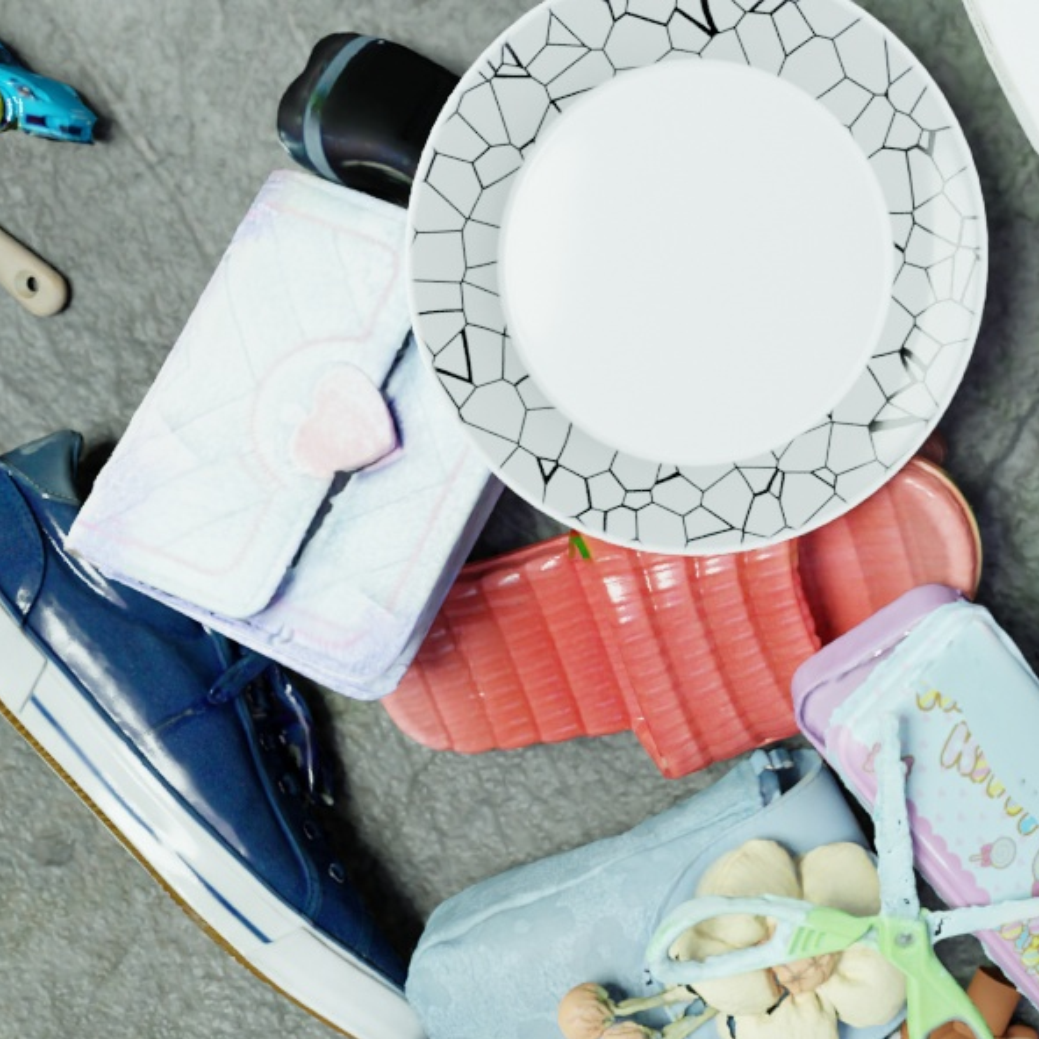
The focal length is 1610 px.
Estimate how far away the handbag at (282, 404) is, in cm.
56.7
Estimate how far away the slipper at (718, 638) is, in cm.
59.3
